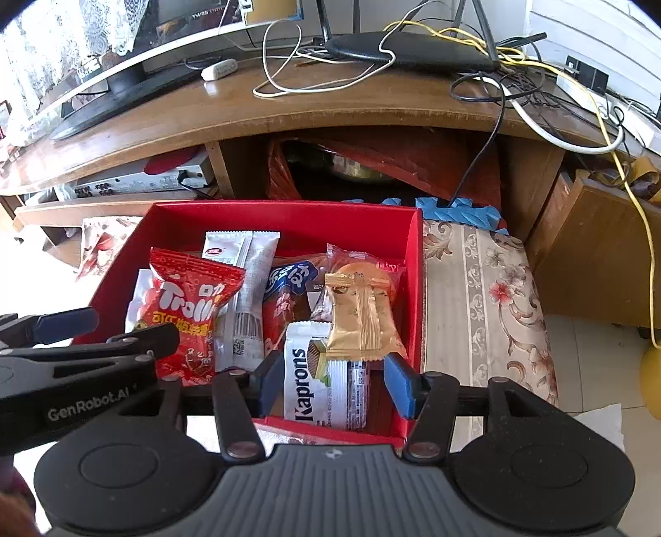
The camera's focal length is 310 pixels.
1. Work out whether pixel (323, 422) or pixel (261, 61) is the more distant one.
pixel (261, 61)
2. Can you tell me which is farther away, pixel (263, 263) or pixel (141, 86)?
pixel (141, 86)
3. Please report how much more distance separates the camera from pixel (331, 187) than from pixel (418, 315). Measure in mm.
210 mm
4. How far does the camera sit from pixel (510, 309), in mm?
250 mm
